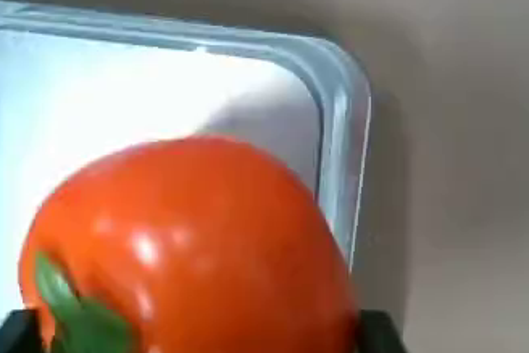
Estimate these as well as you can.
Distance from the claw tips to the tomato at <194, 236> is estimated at 4.1 cm.
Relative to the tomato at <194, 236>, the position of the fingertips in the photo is lower.
